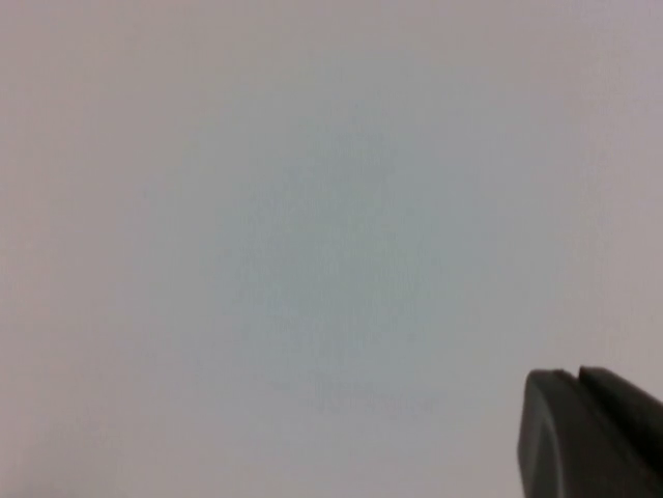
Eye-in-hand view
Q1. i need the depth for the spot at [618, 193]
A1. That's 0.547m.

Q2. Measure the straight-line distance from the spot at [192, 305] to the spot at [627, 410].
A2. approx 0.527m

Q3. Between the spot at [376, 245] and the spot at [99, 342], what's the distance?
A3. Around 0.278m.

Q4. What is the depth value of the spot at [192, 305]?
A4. Close to 0.590m.

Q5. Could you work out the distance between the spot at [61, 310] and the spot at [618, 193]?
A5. Close to 0.515m.

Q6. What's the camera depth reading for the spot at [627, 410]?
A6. It's roughly 0.093m from the lens.

